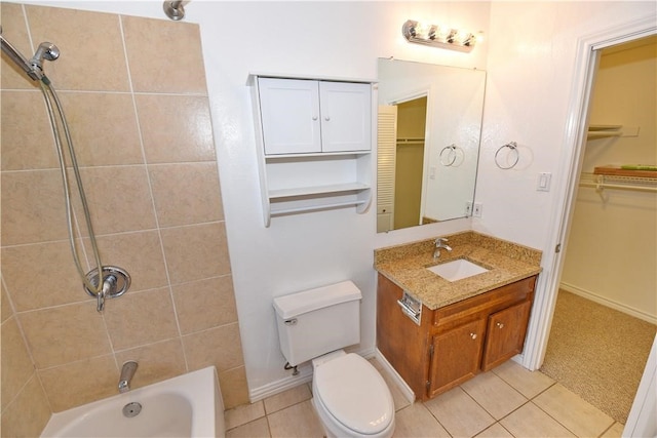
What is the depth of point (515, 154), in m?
1.71
